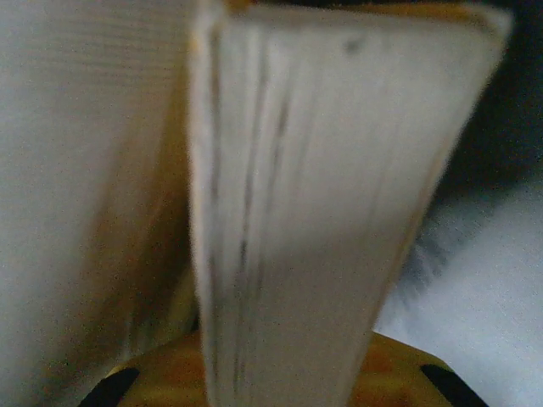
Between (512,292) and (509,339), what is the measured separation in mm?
19

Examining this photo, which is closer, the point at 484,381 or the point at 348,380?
the point at 348,380

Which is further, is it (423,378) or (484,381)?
(484,381)

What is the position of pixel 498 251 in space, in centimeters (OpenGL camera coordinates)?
(8.6, -1.9, -12.6)

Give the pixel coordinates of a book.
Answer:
(313,212)

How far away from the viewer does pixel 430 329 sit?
152 millimetres

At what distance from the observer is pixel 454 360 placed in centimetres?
14.6

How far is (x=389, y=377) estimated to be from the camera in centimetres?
5.9

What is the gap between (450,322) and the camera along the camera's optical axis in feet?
0.475

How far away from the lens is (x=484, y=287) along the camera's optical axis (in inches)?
5.21

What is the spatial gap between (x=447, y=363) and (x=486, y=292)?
4.1 centimetres

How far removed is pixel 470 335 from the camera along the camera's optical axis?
140 mm

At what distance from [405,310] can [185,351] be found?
0.409 feet

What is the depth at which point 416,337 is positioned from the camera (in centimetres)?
15.8

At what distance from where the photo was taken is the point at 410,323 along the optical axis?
0.160m

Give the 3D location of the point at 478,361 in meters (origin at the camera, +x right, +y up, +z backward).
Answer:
(0.086, -0.067, -0.138)

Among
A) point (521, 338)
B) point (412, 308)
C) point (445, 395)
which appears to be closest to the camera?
point (445, 395)
